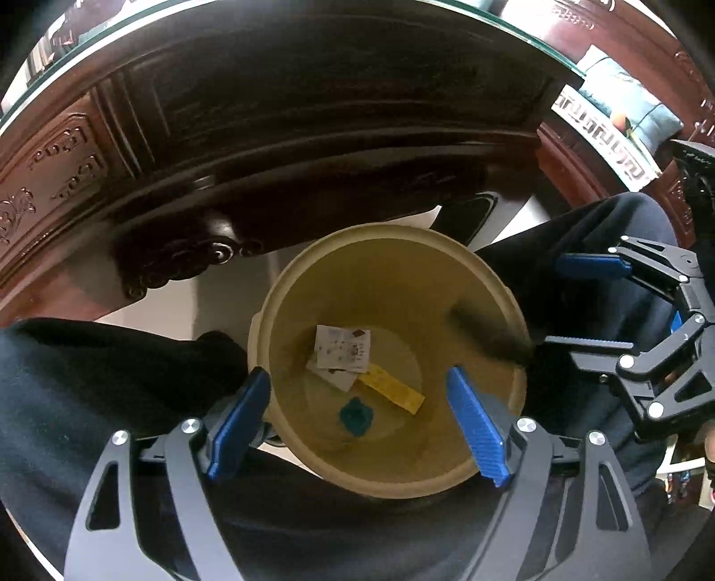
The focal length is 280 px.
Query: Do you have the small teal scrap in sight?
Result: Yes
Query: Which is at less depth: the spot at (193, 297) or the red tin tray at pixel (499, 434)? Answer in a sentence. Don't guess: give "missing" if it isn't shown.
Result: missing
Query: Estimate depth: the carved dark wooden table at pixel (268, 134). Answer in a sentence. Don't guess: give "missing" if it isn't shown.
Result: In this image, the depth of the carved dark wooden table at pixel (268, 134) is roughly 7.2 in.
